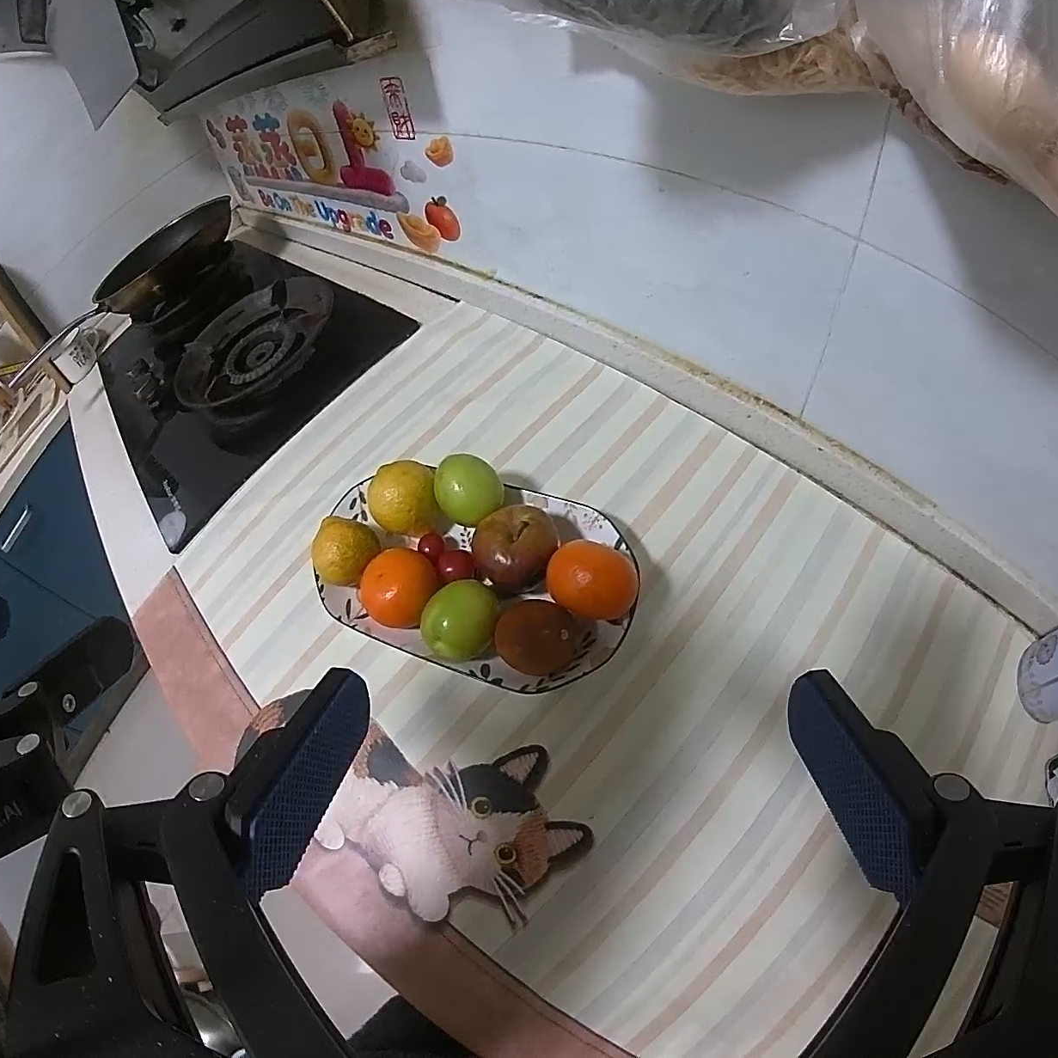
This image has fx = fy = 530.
is the orange fruit located at [591, 578] thinner than 130 mm across yep
Which is nearer to us in this shot, the orange fruit located at [591, 578] or the leaf-patterned tray located at [577, 520]? Use a full sentence. Measured from the camera, the closer of the orange fruit located at [591, 578] and the leaf-patterned tray located at [577, 520] is the orange fruit.
